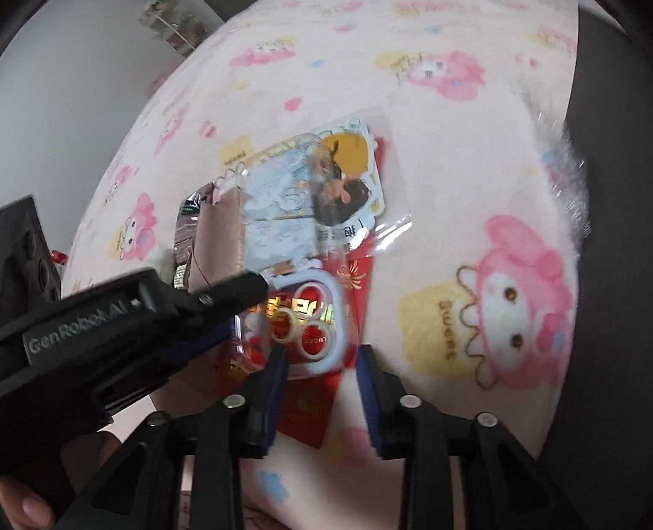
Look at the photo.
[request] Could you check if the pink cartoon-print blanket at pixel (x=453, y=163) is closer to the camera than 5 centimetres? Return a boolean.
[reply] false
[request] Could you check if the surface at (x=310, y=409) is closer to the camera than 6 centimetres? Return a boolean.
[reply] false
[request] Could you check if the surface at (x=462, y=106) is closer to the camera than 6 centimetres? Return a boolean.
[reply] false
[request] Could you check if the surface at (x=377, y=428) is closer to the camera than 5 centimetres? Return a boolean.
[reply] false
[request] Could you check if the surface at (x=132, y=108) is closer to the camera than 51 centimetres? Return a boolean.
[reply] false
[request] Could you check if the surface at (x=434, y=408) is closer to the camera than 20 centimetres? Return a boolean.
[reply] true
